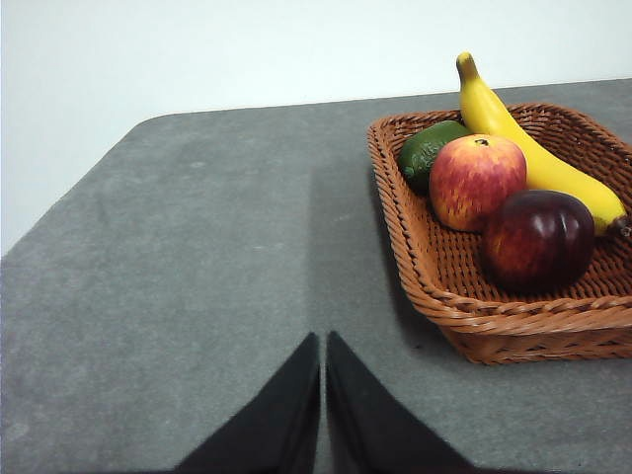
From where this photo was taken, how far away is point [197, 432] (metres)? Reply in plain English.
The depth of point [197, 432] is 0.234 metres.
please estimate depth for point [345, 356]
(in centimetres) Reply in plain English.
Point [345, 356] sits 10.5 centimetres from the camera.
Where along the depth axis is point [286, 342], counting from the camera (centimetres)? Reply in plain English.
The camera is separated from point [286, 342] by 28.3 centimetres.
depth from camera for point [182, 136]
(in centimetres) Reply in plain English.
Point [182, 136] is at a depth of 62.6 centimetres.
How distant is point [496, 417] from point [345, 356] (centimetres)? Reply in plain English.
The straight-line distance between point [345, 356] and point [496, 417] is 16.3 centimetres.
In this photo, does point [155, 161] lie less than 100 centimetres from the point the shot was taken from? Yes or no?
Yes
